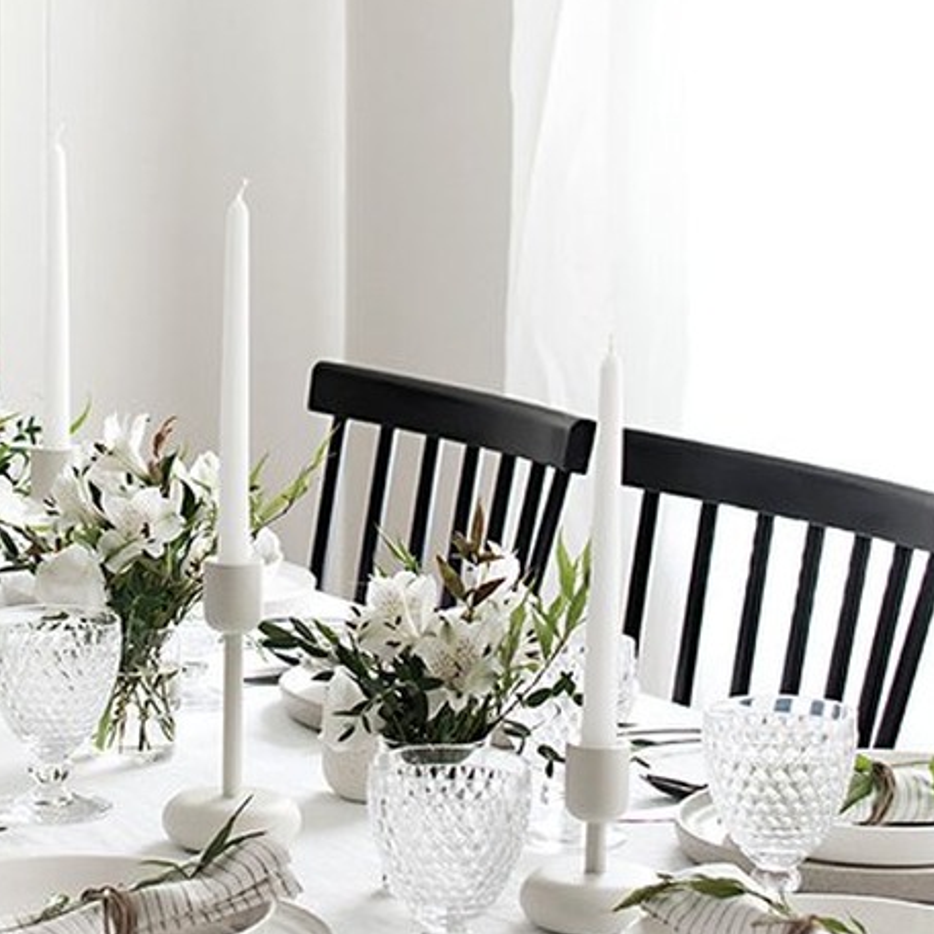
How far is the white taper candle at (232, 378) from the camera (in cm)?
179.5
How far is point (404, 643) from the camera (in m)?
1.823
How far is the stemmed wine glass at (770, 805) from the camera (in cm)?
169.8
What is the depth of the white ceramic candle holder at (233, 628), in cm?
188.5
